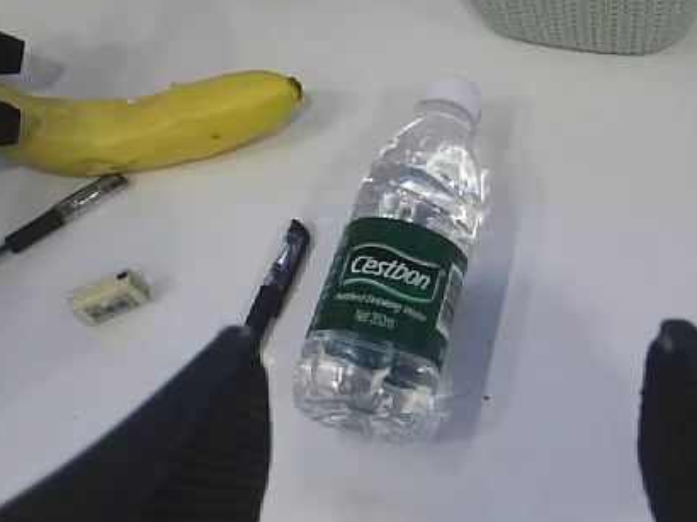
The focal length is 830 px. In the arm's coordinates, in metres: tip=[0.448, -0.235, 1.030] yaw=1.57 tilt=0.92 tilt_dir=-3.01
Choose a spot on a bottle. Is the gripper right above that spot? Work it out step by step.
Bottle: at (369, 373)
Where the gripper would land: (542, 514)
Offset right in the picture ≈ -0.064 m
Offset up in the picture ≈ 0.050 m
Picture right, in the arm's axes = (cos(yaw), sin(yaw)) = (cos(1.57), sin(1.57)) = (0.001, 1.000)
Picture up, in the arm's axes = (-sin(yaw), cos(yaw)) = (-1.000, 0.001)
Move = offset right * picture right + offset up * picture up = -0.064 * (0.001, 1.000) + 0.050 * (-1.000, 0.001) = (-0.050, -0.064) m
New position = tip + move = (0.448, -0.235) + (-0.050, -0.064) = (0.398, -0.299) m
Distance to move = sqrt((-0.050)^2 + (-0.064)^2) = 0.081 m
Lined up (within 0.02 m)? 0.081 >= 0.02, so no
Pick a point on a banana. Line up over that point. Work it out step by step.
Banana: at (70, 136)
Where the gripper would land: (542, 514)
Offset right in the picture ≈ -0.237 m
Offset up in the picture ≈ 0.193 m
Picture right, in the arm's axes = (cos(yaw), sin(yaw)) = (cos(1.57), sin(1.57)) = (0.001, 1.000)
Picture up, in the arm's axes = (-sin(yaw), cos(yaw)) = (-1.000, 0.001)
Move = offset right * picture right + offset up * picture up = -0.237 * (0.001, 1.000) + 0.193 * (-1.000, 0.001) = (-0.193, -0.237) m
New position = tip + move = (0.448, -0.235) + (-0.193, -0.237) = (0.255, -0.472) m
Distance to move = sqrt((-0.193)^2 + (-0.237)^2) = 0.306 m
Lined up before moving (within 0.02 m)? 0.306 >= 0.02, so no
